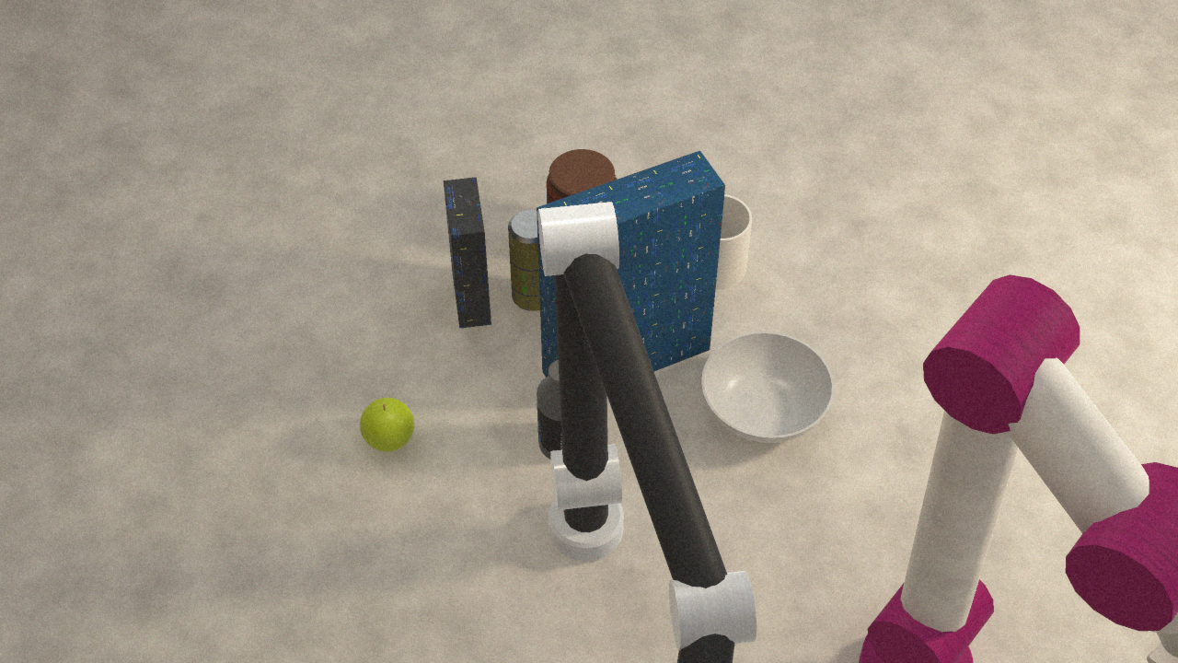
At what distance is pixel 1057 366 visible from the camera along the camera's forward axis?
128.9 cm

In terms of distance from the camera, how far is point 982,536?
1471mm

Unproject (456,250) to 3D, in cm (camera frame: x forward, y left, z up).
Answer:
(191.0, 15.3, 9.3)

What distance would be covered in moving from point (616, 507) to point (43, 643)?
2.055 ft

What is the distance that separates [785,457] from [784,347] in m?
0.137

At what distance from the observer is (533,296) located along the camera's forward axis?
201.2 centimetres

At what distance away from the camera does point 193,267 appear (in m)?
2.083

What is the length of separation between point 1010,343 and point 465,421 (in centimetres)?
81.7

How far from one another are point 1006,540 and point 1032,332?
1.999 ft

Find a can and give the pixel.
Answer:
[525,260]

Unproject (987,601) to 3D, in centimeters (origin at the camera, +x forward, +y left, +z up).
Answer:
(163.2, -39.3, -26.6)

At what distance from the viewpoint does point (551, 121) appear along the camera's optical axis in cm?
224.6

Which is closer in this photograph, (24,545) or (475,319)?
(24,545)

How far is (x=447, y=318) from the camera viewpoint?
2032 millimetres

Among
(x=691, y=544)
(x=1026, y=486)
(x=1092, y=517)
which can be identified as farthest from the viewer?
(x=1026, y=486)

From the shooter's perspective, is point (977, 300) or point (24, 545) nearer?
point (977, 300)

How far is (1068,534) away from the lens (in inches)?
72.47

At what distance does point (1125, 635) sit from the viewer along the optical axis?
1.763 m
